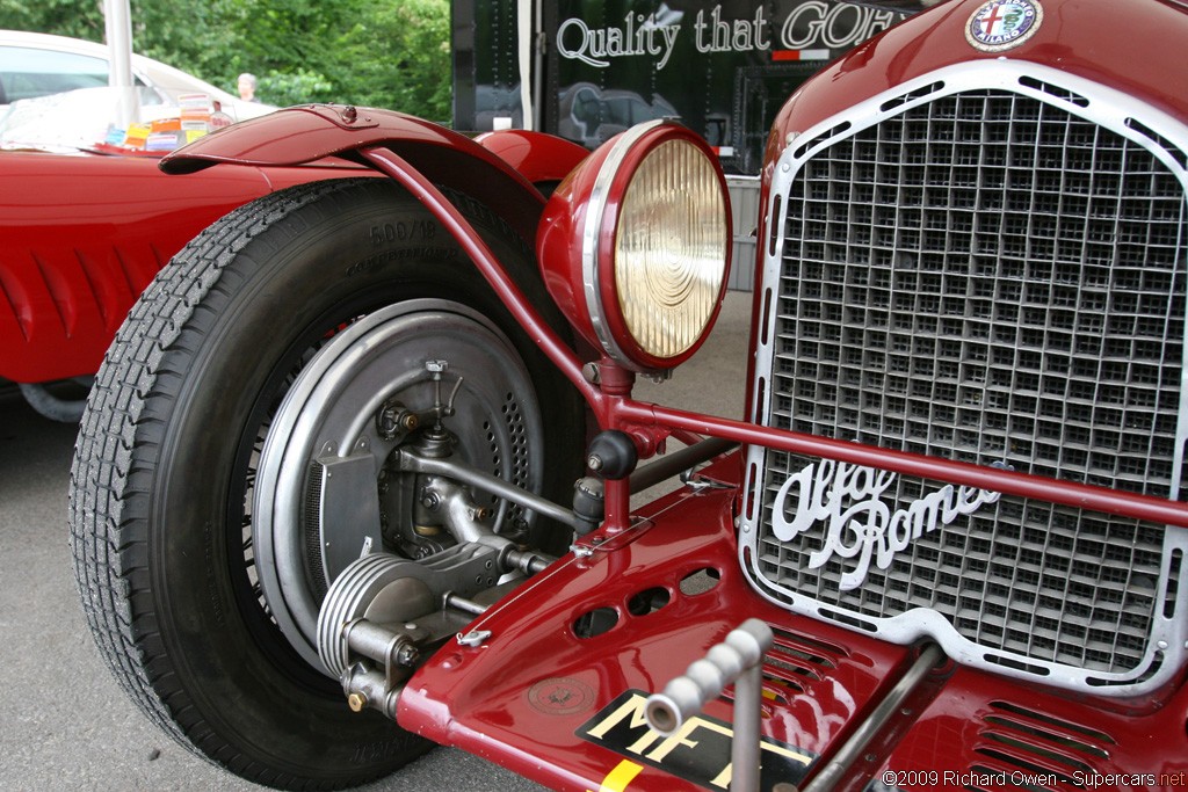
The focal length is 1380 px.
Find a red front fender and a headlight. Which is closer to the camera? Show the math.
Red front fender: pixel (403, 140), depth: about 152.1 cm
Headlight: pixel (642, 245), depth: about 135.0 cm
Depths: 135.0 < 152.1
Answer: headlight
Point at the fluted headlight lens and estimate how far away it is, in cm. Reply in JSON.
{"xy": [672, 248], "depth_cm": 137.9}
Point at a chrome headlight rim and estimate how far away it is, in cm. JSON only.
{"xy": [607, 241], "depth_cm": 131.4}
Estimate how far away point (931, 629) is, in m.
1.32
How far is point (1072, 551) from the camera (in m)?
1.25
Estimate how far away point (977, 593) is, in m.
1.30
